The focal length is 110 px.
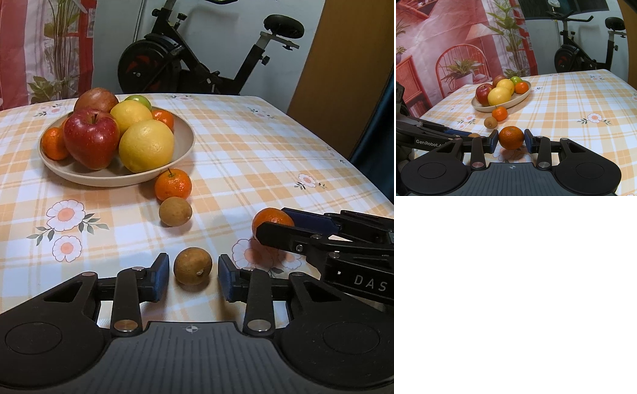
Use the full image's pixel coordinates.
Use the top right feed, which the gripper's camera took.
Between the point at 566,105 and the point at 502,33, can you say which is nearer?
the point at 566,105

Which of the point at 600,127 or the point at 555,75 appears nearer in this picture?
the point at 600,127

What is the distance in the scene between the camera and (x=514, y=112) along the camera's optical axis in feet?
0.892

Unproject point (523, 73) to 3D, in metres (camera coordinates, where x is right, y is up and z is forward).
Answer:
(0.119, 0.304, 1.036)

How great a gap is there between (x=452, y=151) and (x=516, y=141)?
0.261 feet

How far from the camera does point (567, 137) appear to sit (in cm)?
15.9

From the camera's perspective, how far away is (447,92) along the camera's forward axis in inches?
29.30

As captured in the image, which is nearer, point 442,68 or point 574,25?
point 442,68

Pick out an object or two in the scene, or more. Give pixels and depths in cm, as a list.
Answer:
- green fruit [516,80]: 35.6 cm
- mandarin [511,137]: 13.0 cm
- checked tablecloth [569,108]: 22.0 cm

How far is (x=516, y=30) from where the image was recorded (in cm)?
86.6

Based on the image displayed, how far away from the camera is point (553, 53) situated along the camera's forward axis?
1.429m

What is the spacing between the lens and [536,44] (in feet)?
4.382

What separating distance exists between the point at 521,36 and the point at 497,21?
265 millimetres

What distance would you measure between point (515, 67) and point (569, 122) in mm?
881

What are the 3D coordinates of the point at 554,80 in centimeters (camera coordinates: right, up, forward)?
(16.0, 9.4, 39.0)

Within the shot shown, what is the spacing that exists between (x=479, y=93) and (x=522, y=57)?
81.6 cm

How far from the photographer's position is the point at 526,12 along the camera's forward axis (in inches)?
48.46

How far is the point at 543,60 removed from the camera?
1443 millimetres
